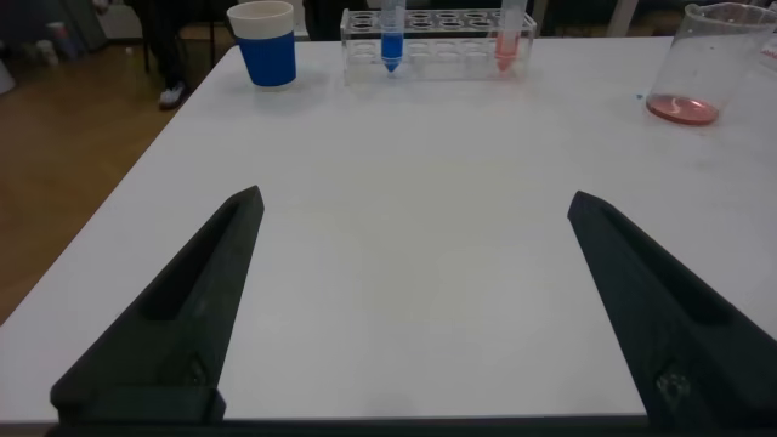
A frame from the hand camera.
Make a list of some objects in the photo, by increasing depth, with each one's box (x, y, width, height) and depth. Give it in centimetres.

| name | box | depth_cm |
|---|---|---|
| clear glass beaker | [646, 2, 131, 123] | 37.3 |
| blue and white cup | [227, 0, 69, 89] | 44.4 |
| tube with blue liquid | [380, 0, 25, 73] | 46.9 |
| tube with red liquid | [495, 0, 32, 72] | 50.6 |
| clear test tube rack | [341, 10, 196, 74] | 59.5 |

